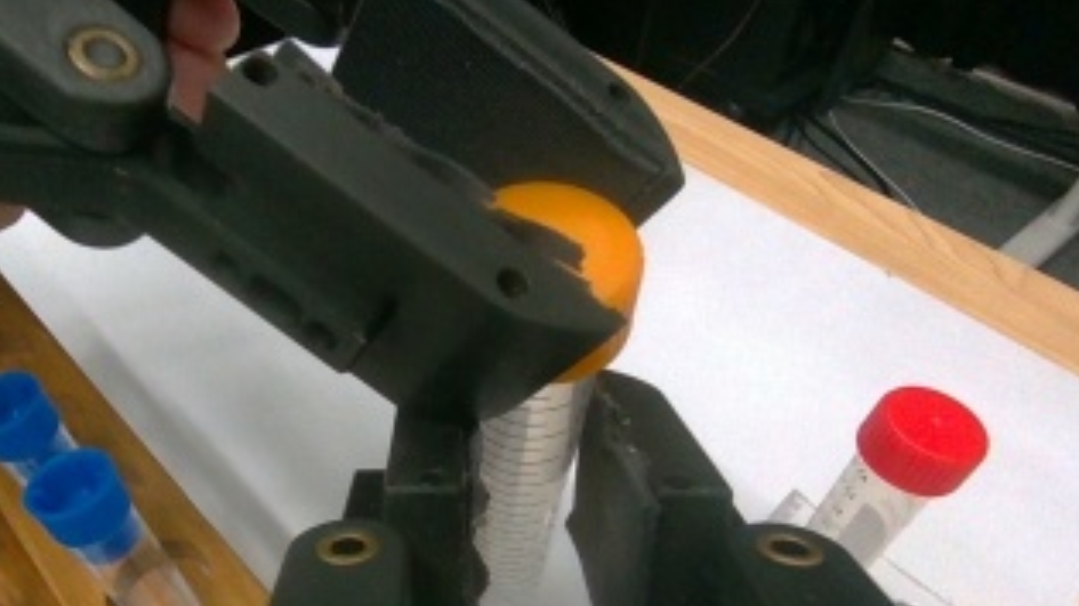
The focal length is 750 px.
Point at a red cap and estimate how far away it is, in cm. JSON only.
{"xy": [923, 436], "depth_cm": 14.3}
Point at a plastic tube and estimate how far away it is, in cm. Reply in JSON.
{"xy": [77, 498], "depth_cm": 13.9}
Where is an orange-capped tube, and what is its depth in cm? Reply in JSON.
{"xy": [525, 443], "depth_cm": 10.5}
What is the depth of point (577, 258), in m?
0.066
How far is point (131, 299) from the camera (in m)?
0.346
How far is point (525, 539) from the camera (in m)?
0.127
